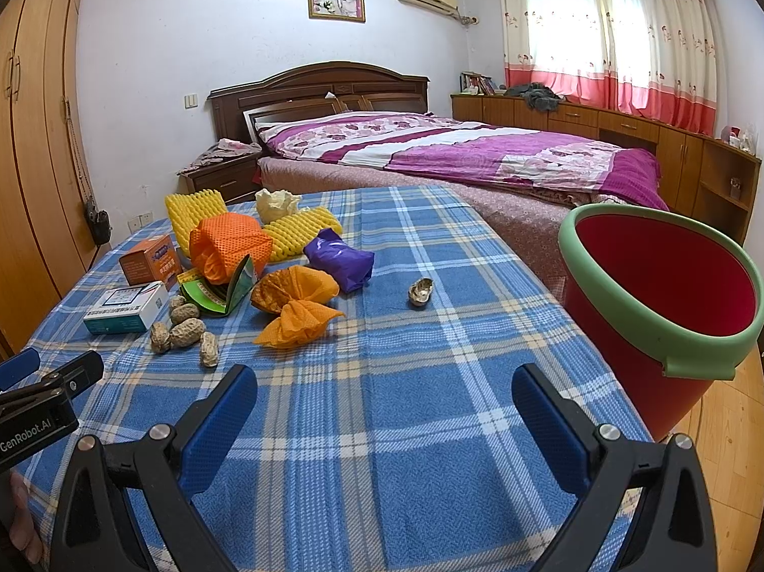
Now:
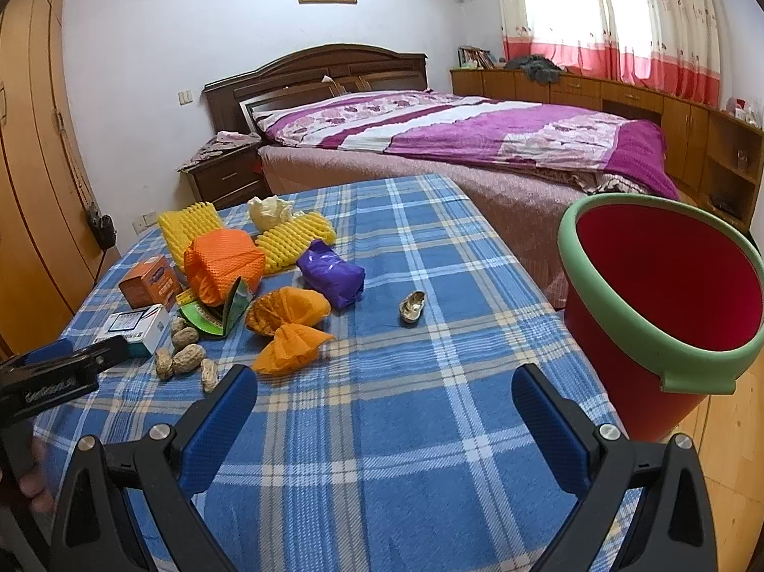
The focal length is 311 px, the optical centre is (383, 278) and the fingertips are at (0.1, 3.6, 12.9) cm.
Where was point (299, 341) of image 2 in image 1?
[308, 315]
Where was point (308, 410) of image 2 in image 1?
[314, 384]
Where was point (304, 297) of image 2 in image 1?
[314, 276]
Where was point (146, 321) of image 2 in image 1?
[144, 296]
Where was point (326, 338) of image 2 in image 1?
[336, 314]
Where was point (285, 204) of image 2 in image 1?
[292, 198]
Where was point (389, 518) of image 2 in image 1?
[404, 493]
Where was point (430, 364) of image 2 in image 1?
[440, 343]
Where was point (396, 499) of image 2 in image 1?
[411, 473]
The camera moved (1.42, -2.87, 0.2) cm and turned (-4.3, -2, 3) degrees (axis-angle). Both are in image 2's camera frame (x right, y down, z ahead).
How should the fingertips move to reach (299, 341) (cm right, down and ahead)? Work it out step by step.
Same point in image 1: (308, 315)
Lens distortion: small
Corrected for the turn = (308, 315) rotated by (4.3, 2, -3) degrees = (321, 295)
Parallax in y = 295 − 341 = -46 px
Pixels from centre = 295 − 278 = 17 px
Depth = (focal length × move down − pixels from centre × move ahead) / parallax = (311 × (-2.87) − 17 × 0.2) / (-46) = (-892.57 − 3.4) / (-46) = -895.97 / (-46) = 19.5 cm
Right of the camera ≈ -5.4 cm
Down from the camera ≈ 4.1 cm
From the fingertips = (right, down, depth) − fingertips = (-5.4, 4.1, 19.5) − (0.1, 3.6, 12.9) = (-5.5, 0.5, 6.6) cm
If I closed now, would that point be between the fingertips? no
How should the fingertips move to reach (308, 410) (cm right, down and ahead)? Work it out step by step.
Same point in image 1: (314, 384)
Lens distortion: too large to triangulate
Estimated depth ≈ 16.4 cm
Right of the camera ≈ -4.3 cm
Down from the camera ≈ 7.6 cm
From the fingertips = (right, down, depth) − fingertips = (-4.3, 7.6, 16.4) − (0.1, 3.6, 12.9) = (-4.4, 4.0, 3.5) cm
If I closed now, would that point be between the fingertips? no
